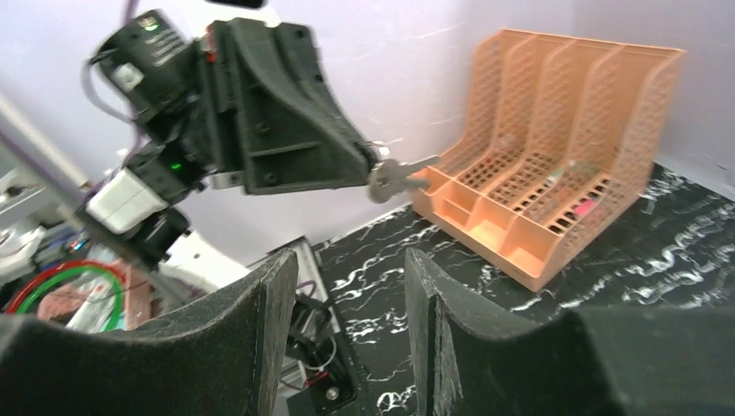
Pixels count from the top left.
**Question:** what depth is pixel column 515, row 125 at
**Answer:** 79.1 cm or so.

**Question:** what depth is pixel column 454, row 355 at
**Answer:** 6.6 cm or so.

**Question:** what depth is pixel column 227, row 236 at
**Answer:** 82.0 cm or so.

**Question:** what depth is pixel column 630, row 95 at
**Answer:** 62.0 cm or so.

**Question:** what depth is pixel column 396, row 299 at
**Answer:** 70.1 cm or so.

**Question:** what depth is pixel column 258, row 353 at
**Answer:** 9.4 cm or so.

